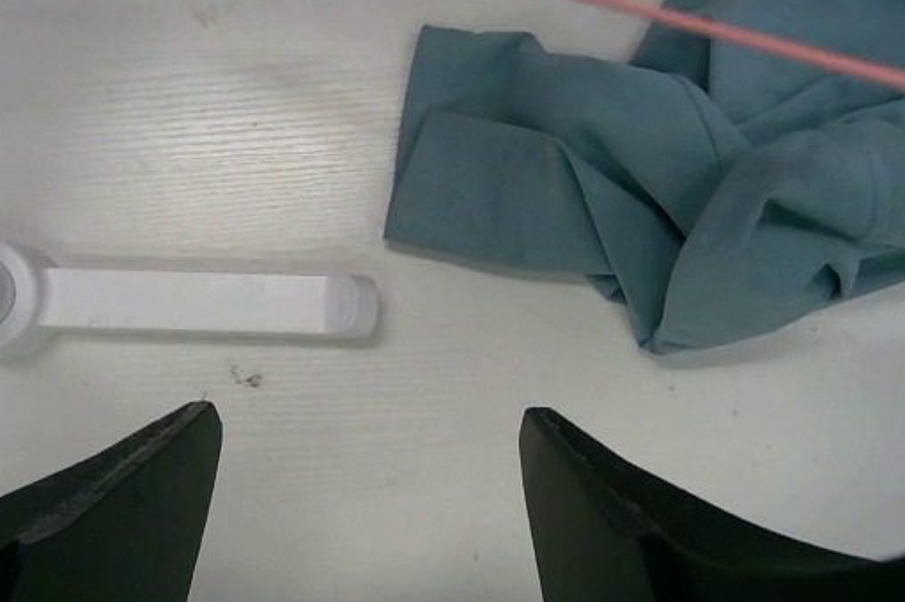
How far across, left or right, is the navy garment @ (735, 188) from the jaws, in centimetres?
right 13
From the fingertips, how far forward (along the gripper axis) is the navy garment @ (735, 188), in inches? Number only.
5
